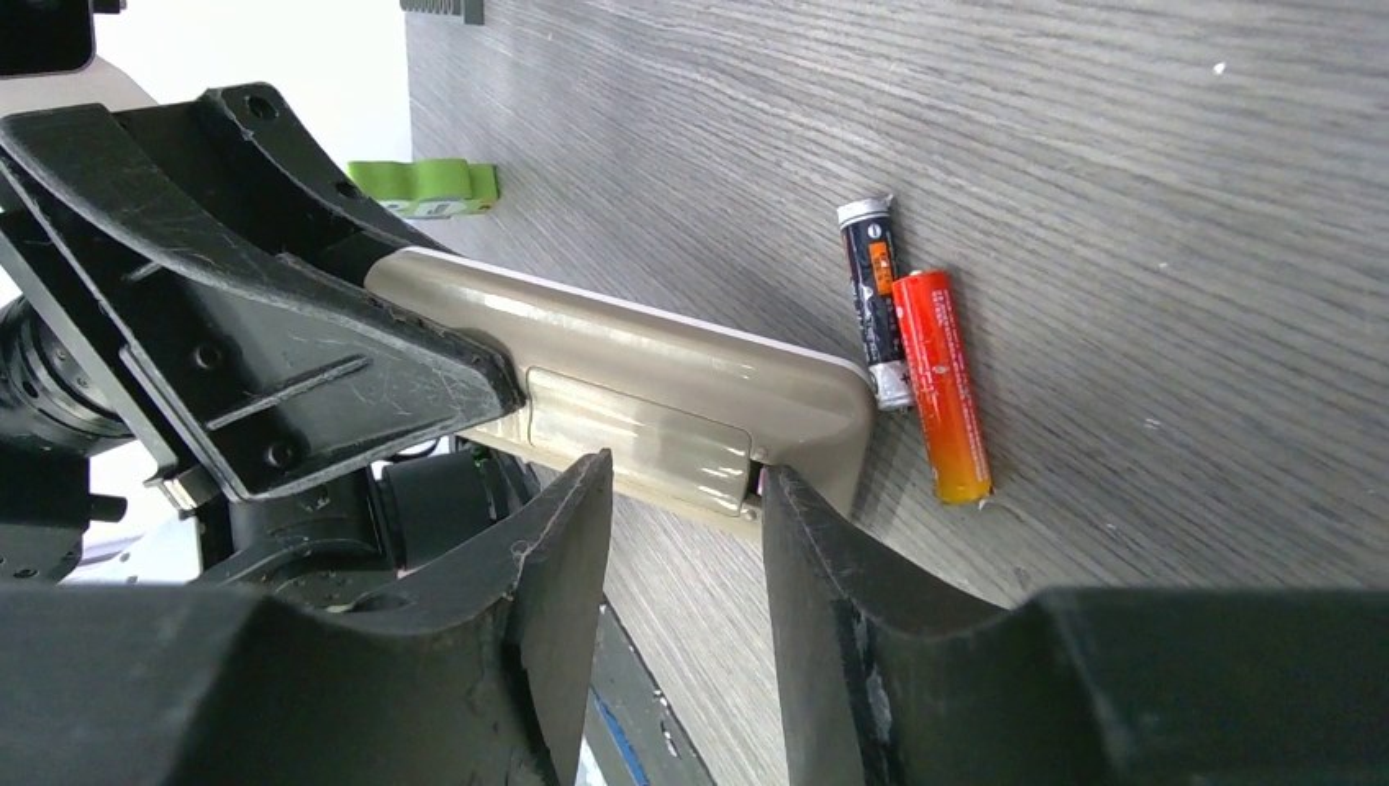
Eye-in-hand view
Question: how long the orange battery at column 932, row 344 is in metres? Reply in plain English.
Answer: It's about 0.043 metres long.

Question: Report the depth value at the dark battery at column 865, row 221. [metres] Reply in plain English.
Answer: Estimated at 0.139 metres.

Question: Looking at this photo, what's the depth of the orange battery at column 932, row 344 in metres? Reply in plain English.
Answer: About 0.129 metres.

